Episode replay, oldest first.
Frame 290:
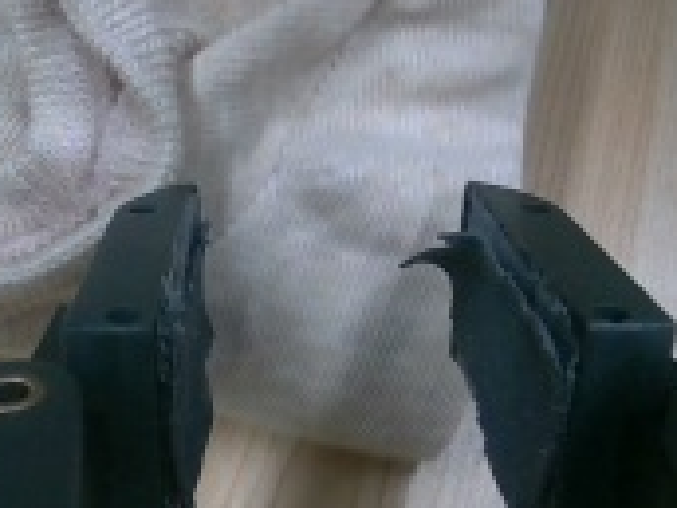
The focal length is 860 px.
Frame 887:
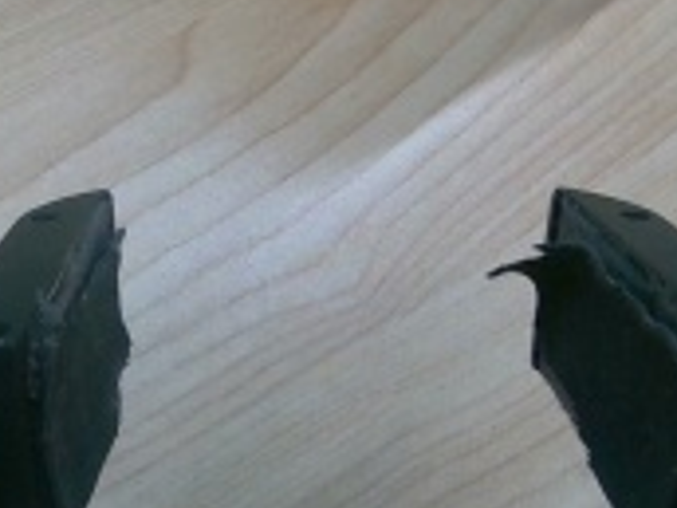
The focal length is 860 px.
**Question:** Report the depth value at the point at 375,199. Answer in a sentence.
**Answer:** From the viewpoint of this photo, the point at 375,199 is 18.0 centimetres away.

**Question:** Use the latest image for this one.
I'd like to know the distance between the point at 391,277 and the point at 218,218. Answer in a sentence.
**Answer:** In the real scene, the point at 391,277 and the point at 218,218 are separated by 3.7 centimetres, point to point.

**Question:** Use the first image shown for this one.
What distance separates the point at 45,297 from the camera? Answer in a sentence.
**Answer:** Measured from the camera, the point at 45,297 is 9.6 centimetres away.

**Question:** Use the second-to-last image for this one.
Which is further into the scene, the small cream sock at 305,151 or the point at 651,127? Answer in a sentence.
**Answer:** Ranking the small cream sock at 305,151 and the point at 651,127 by depth, the farther comes out as the point at 651,127.

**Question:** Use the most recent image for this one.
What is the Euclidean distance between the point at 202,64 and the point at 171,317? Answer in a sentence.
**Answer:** The estimated distance from the point at 171,317 to the point at 202,64 is 6.2 centimetres.

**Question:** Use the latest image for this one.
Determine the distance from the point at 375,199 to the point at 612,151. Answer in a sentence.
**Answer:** The real-world distance between the point at 375,199 and the point at 612,151 is approximately 5.4 centimetres.

